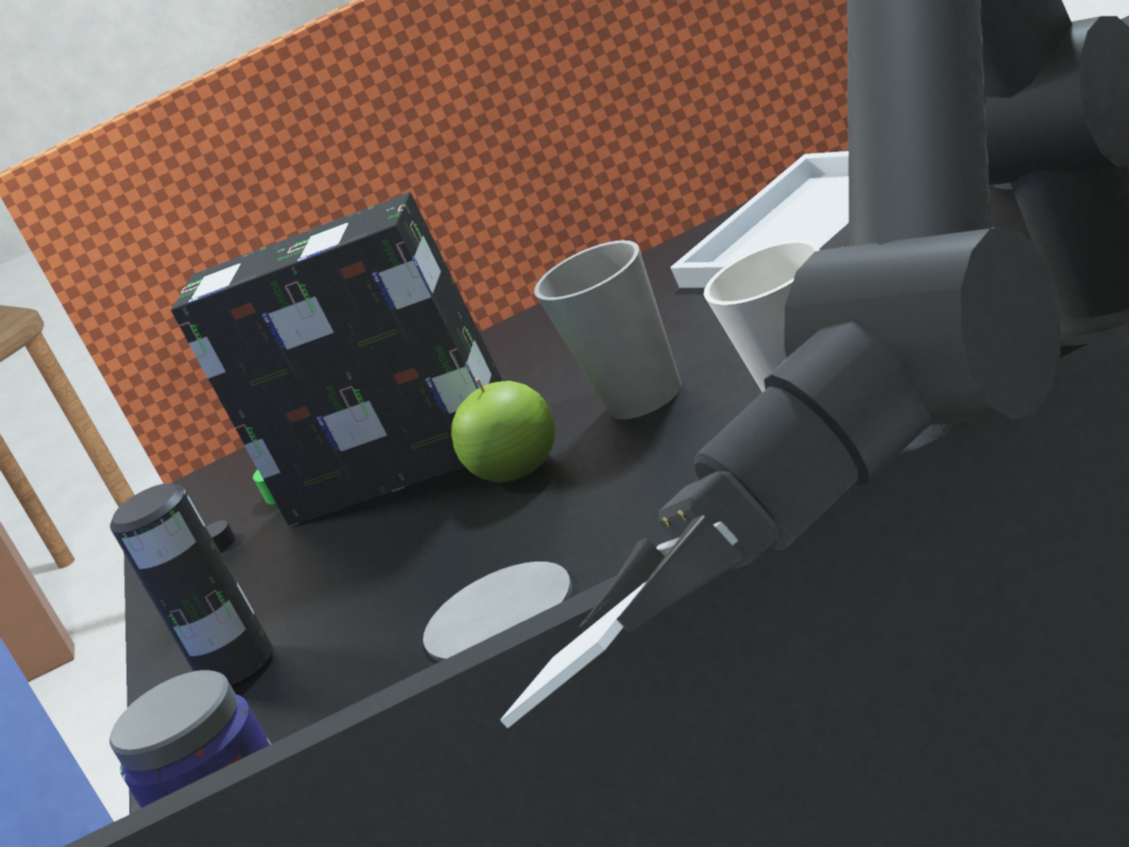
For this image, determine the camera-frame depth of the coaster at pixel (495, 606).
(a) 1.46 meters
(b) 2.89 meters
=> (a)
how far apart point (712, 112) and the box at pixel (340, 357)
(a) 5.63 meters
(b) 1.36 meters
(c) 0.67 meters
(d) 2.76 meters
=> (c)
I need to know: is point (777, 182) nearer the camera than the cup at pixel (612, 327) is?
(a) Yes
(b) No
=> (b)
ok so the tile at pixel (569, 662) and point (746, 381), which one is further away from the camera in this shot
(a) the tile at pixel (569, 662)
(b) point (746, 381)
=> (b)
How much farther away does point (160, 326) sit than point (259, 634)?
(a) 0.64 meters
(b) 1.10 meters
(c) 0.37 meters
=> (a)
